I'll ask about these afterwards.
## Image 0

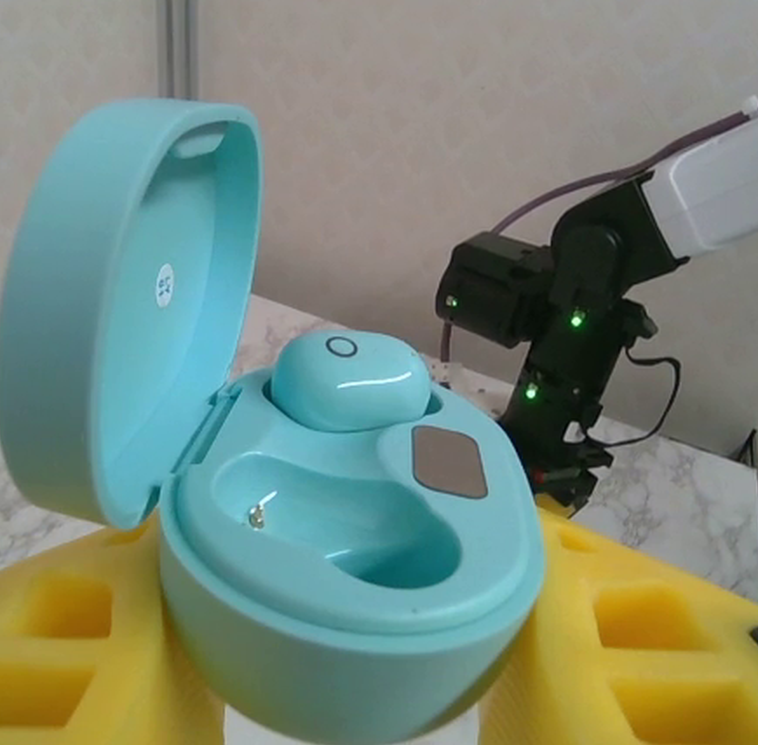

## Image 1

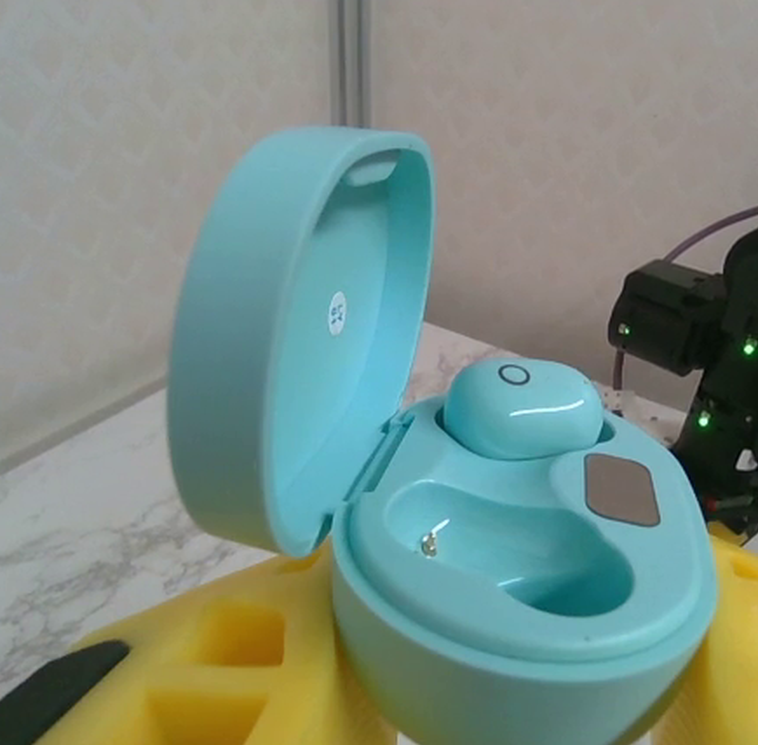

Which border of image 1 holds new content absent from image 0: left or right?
Left
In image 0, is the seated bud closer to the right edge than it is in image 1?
No
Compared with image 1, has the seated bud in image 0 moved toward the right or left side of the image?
Left
